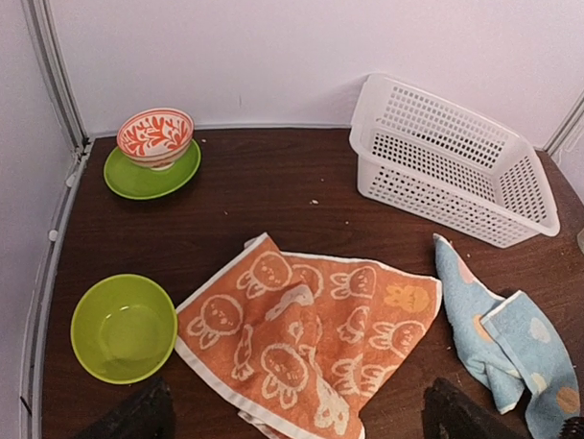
Which is nearer in depth, the spot at pixel (496, 225) or the spot at pixel (493, 105)? the spot at pixel (496, 225)
For this photo, is the spot at pixel (445, 284) or the spot at pixel (363, 42) closer to the camera? the spot at pixel (445, 284)
If I drew a straight line from the spot at pixel (463, 307) to the spot at pixel (445, 284), how long would it be? about 4.0 cm
I need to know: is the spot at pixel (548, 269) over 87 cm from the camera? no
Work out how much farther the spot at pixel (254, 211) lies from the camera than the spot at pixel (463, 307) does. about 7.8 cm
Distance between the spot at pixel (548, 269) and the spot at pixel (254, 211) please about 52.1 cm
Please give distance of the spot at pixel (363, 42) from the spot at pixel (493, 105). about 36.4 cm
